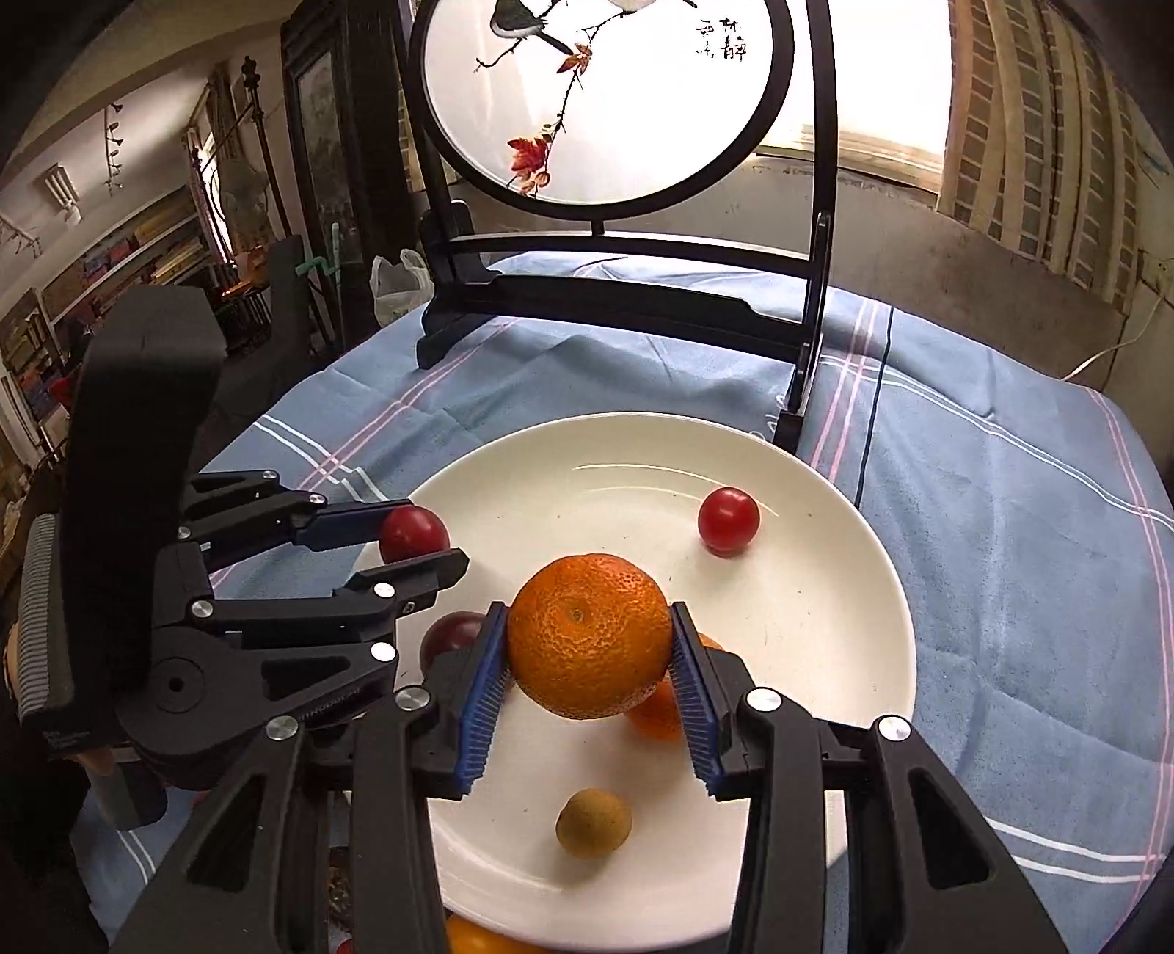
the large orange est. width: 0.040 m
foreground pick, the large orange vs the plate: the large orange
